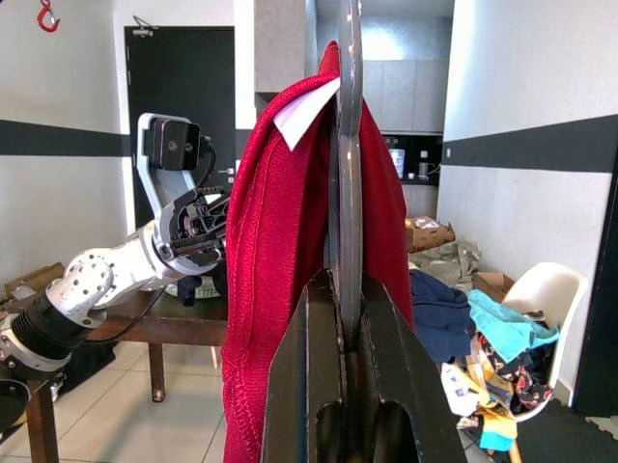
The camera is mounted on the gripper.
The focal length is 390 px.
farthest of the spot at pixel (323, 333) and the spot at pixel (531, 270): The spot at pixel (531, 270)
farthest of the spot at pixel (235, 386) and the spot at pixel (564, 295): The spot at pixel (564, 295)
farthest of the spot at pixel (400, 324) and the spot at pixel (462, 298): The spot at pixel (462, 298)
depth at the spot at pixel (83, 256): 36 cm
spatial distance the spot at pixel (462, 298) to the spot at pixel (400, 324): 85 cm
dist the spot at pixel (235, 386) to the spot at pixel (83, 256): 30 cm
